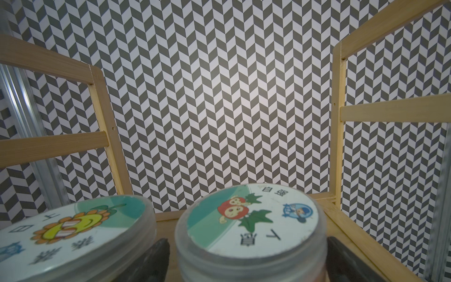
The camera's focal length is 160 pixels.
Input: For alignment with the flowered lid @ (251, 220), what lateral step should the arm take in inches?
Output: Right by 0.3 inches
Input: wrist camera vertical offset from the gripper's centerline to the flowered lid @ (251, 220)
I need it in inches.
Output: Up by 0.7 inches
